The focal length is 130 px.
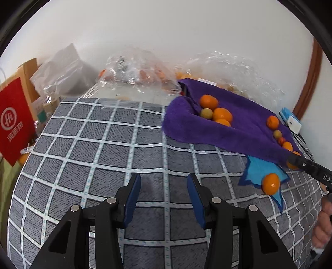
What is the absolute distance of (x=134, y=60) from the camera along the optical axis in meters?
0.261

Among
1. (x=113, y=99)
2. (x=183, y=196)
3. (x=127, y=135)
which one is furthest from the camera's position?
(x=113, y=99)

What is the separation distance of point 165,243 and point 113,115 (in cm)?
19.1

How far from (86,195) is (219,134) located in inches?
7.32

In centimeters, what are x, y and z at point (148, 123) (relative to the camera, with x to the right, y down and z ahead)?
(-2.5, -3.3, 19.9)

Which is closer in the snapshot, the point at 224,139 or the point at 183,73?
the point at 224,139

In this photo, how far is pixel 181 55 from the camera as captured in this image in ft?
1.200

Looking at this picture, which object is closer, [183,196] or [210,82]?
[183,196]

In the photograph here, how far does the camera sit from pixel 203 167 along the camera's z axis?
15.7 centimetres

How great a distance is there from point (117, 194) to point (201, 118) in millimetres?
139

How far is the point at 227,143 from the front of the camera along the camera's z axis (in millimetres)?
177

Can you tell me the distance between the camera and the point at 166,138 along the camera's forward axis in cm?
17.9

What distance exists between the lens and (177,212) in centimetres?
11.1

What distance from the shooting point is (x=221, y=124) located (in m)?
0.168

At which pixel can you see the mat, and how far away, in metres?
(259,171), 0.165 metres

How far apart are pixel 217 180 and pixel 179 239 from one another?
0.085 meters

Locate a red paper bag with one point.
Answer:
(14, 122)

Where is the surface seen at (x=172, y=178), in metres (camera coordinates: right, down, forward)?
(0.009, 0.039, 0.138)

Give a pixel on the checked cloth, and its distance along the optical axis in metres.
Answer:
(104, 144), 0.155 metres

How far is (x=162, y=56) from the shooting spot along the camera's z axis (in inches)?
14.70
